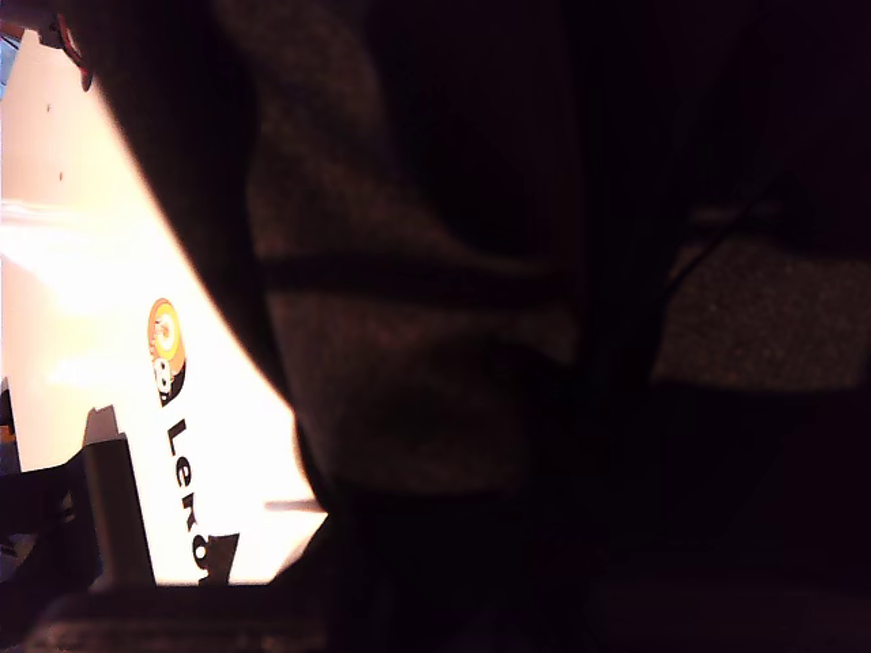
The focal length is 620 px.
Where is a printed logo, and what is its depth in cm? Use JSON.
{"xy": [165, 329], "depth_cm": 29.7}
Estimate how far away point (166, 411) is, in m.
0.30
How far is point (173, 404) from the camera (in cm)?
29.3
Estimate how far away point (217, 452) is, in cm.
26.8
